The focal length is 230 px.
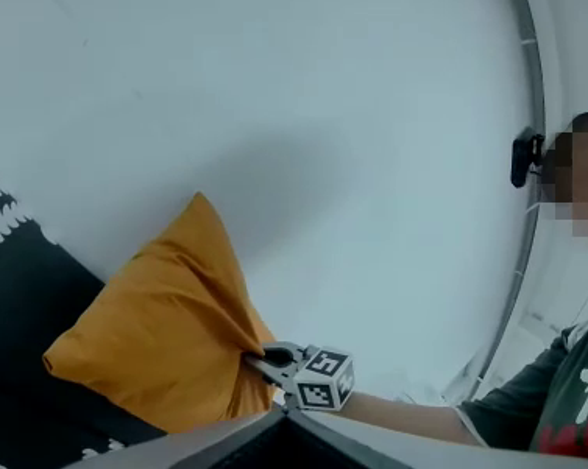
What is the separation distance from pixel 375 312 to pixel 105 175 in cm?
86.9

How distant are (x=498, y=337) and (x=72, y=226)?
341.0 cm

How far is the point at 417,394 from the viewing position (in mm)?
1039

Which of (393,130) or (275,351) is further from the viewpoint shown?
(393,130)

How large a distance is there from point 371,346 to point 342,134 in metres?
0.79

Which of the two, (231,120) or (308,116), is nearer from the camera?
(231,120)

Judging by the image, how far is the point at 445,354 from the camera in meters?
1.37

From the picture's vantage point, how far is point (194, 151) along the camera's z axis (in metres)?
0.42

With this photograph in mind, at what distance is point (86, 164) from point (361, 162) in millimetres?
582

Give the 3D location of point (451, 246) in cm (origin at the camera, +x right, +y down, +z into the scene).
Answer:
(68.2, 2.6, 93.0)

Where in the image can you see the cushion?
[169, 326]

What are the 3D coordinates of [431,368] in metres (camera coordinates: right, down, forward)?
(0.984, 0.889, 1.332)

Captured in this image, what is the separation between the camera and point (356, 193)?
0.62m

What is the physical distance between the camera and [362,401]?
12.16 inches

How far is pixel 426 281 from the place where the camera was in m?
0.91

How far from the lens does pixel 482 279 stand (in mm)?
1250

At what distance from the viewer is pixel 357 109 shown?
556 millimetres
